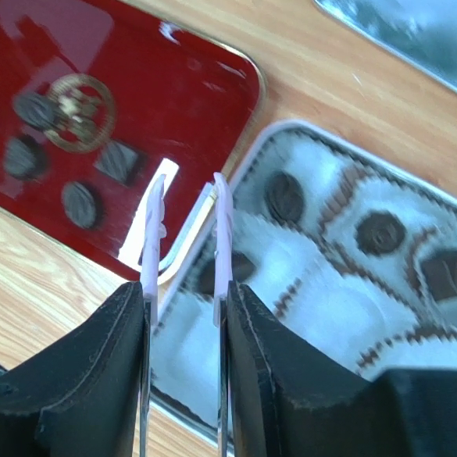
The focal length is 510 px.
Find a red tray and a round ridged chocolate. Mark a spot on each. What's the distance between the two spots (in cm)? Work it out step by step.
Red tray: at (37, 29), depth ≈ 36.8 cm
Round ridged chocolate: at (80, 199), depth ≈ 34.4 cm
Difference in the image plane ≈ 13.2 cm
Depth difference = 36.8 - 34.4 = 2.4 cm
Total distance = √(difference in the image plane² + depth difference²) = √(13.2² + 2.4²) = 13.4 cm
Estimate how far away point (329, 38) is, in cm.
32.9
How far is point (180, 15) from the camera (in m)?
0.349
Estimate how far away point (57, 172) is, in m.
0.361
